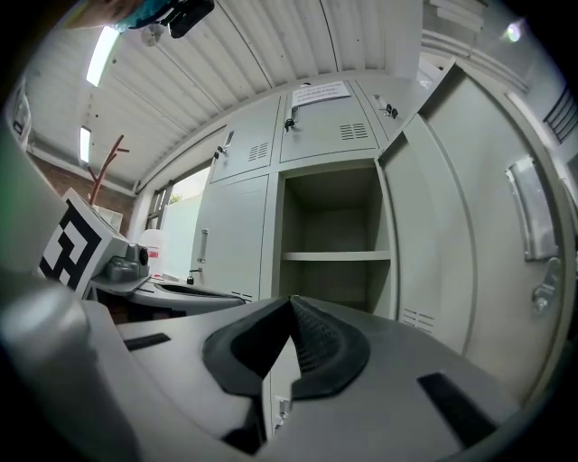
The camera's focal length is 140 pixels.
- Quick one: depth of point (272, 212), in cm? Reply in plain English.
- It's roughly 32 cm from the lens.
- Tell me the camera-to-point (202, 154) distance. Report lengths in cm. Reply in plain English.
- 170 cm from the camera.
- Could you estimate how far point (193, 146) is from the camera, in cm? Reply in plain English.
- Roughly 158 cm.
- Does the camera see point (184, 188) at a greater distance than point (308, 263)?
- Yes
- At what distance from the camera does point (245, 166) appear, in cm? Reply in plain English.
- Roughly 40 cm from the viewpoint.
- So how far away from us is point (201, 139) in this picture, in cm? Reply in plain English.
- Close to 152 cm.
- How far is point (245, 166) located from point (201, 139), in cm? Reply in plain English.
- About 191 cm, straight-line.
